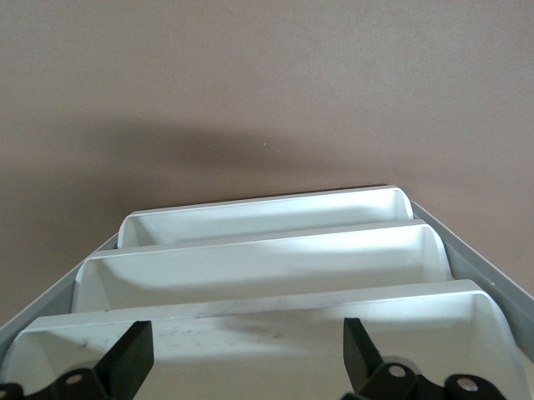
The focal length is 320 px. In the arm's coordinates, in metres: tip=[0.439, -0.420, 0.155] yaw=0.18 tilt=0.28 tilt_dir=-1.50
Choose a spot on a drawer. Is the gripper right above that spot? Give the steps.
Drawer: at (249, 330)
Where the gripper would land: (250, 316)
Error right in the picture ≈ -0.001 m
Error up in the picture ≈ -0.009 m
Picture right, in the arm's axes = (cos(yaw), sin(yaw)) = (cos(0.18), sin(0.18)) = (0.984, 0.179)
Picture up, in the arm's axes = (-sin(yaw), cos(yaw)) = (-0.179, 0.984)
Move = error right * picture right + error up * picture up = -0.001 * (0.984, 0.179) + (-0.009) * (-0.179, 0.984) = (0.001, -0.009) m
Target = tip + move = (0.439, -0.420) + (0.001, -0.009) = (0.440, -0.429) m
Distance to move = sqrt(0.001^2 + (-0.009)^2) = 0.009 m
Lined up (within 0.02 m)? 0.009 < 0.02, so yes
